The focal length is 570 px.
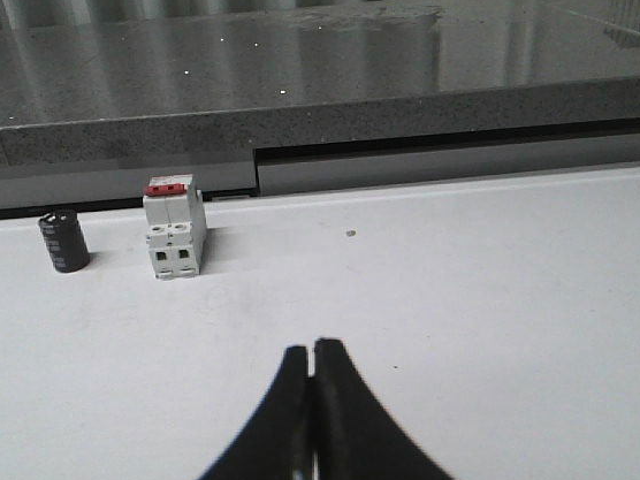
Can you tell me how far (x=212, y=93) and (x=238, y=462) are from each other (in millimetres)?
539

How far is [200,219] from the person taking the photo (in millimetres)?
491

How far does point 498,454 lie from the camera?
0.30 m

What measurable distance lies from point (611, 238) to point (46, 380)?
437 millimetres

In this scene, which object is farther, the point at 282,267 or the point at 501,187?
the point at 501,187

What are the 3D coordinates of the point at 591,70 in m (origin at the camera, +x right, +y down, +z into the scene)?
(0.265, -0.166, 0.563)

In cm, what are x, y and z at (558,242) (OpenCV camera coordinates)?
(19.6, 0.2, 47.3)

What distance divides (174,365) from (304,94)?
30.0 cm

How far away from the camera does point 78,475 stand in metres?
0.30

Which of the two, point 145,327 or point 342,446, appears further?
point 145,327

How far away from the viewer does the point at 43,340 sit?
1.320ft

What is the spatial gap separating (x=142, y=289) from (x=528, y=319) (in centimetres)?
29.0

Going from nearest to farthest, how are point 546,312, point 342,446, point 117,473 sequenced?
point 342,446
point 117,473
point 546,312

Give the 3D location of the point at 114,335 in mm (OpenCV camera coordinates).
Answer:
(-146, 68, 402)

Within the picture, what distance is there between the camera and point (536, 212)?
1.696 feet

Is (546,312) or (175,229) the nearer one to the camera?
(546,312)

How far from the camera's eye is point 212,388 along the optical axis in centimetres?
35.1

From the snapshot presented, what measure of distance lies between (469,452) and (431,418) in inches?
1.10

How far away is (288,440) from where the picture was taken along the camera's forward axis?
79 mm

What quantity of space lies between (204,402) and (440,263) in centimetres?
21.7

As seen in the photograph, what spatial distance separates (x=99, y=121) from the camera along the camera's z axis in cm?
51.7

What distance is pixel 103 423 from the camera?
1.091 feet

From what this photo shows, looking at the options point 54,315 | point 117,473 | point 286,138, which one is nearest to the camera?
point 117,473
